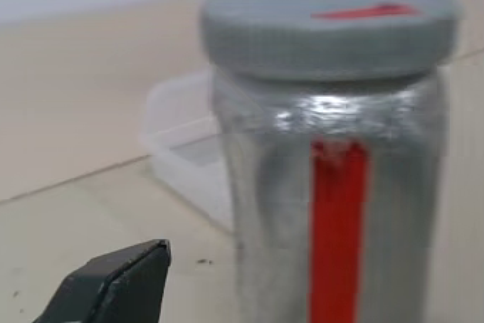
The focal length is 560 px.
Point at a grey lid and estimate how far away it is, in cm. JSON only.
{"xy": [292, 29], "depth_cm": 8.9}
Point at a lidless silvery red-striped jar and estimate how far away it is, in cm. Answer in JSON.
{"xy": [330, 104], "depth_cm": 9.4}
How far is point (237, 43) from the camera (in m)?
0.095
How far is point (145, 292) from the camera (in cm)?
9.2
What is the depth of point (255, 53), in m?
0.094
